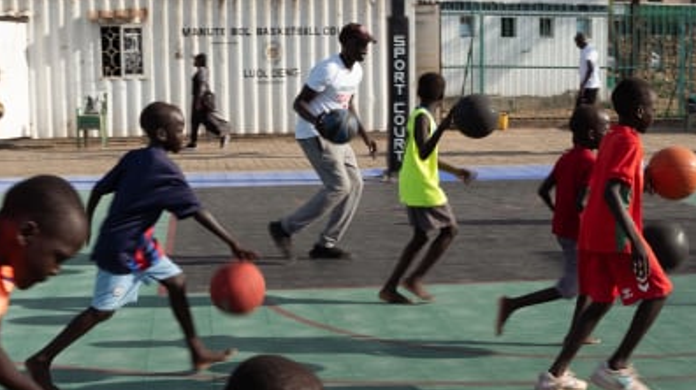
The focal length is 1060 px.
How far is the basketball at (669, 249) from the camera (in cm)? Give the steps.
Edges: (650, 221), (678, 269)
Actual span: about 30.4 cm
Apparent span = sqrt((678 - 650)^2 + (269 - 221)^2) = 56 px
Distance from the camera = focal length * actual span / apparent span = 1060 * 30.4 / 56 = 575.4 cm
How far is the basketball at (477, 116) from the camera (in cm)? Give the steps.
Edges: (451, 116), (497, 116)
Actual span: about 31.3 cm
Apparent span = 497 - 451 = 46 px
Distance from the camera = focal length * actual span / apparent span = 1060 * 31.3 / 46 = 721.3 cm
